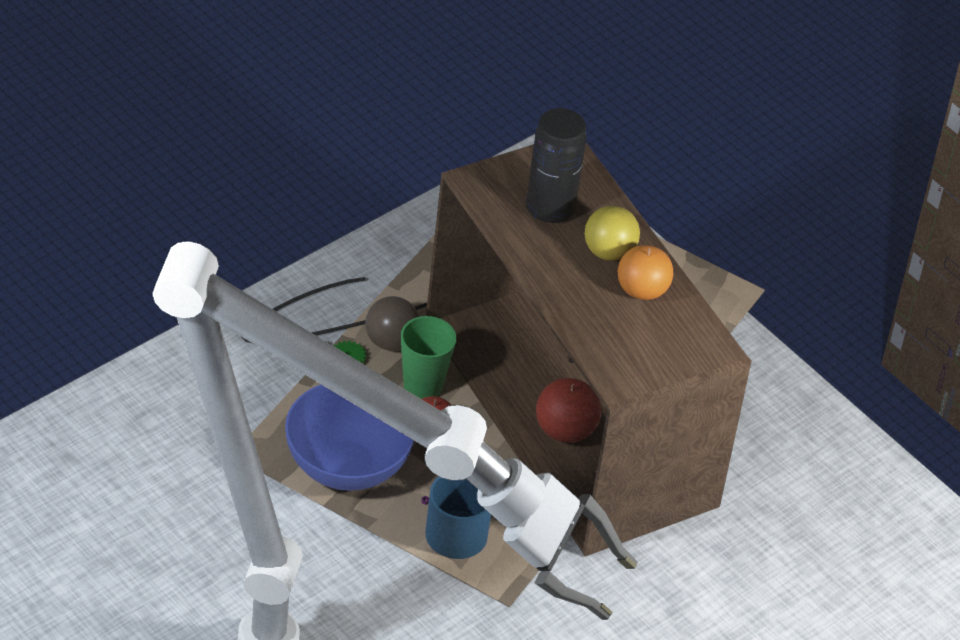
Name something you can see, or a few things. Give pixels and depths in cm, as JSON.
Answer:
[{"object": "jar", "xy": [556, 165], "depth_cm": 407.6}, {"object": "bowl", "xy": [342, 441], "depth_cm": 424.1}]

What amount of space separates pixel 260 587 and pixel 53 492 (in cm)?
38.5

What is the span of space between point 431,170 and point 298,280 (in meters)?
1.455

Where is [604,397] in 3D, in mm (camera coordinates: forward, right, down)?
(3969, 146, 91)

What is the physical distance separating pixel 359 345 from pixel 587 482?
35.4 centimetres

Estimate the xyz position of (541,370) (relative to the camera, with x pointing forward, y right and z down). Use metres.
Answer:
(4.349, 0.079, 0.065)

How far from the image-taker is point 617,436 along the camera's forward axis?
400.2cm

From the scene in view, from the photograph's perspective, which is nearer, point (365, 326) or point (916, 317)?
point (365, 326)

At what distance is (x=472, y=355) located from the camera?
4.356 m

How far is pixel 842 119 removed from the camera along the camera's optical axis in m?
6.041

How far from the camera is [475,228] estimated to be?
14.107 feet

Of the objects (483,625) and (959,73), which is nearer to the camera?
(483,625)

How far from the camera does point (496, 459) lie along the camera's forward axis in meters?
3.682

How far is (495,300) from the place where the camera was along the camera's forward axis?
4.425 metres

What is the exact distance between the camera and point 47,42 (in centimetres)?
599.7

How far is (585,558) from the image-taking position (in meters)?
4.155

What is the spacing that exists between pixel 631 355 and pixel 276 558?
49.2cm
